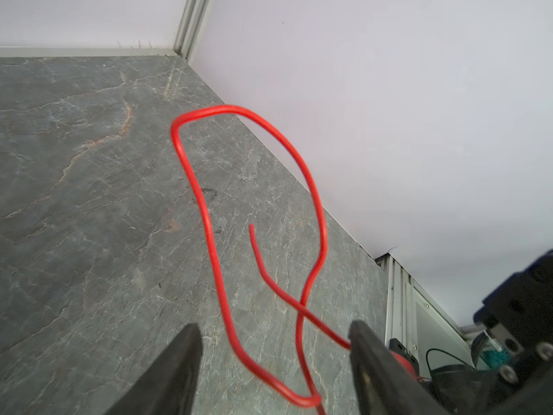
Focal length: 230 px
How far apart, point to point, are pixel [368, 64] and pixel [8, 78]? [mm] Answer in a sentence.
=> distance from pixel [368, 64] to pixel [8, 78] is roughly 556 mm
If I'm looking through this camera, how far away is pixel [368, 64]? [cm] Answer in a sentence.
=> The camera sees pixel [368, 64] at a depth of 45.4 cm.
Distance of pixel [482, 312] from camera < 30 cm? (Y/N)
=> Y.
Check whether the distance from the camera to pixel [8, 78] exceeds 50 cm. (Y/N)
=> N.
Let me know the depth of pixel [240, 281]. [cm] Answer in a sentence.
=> Along the camera's viewing axis, pixel [240, 281] is 33.0 cm out.
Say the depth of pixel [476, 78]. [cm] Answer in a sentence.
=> Pixel [476, 78] has a depth from the camera of 40.8 cm.
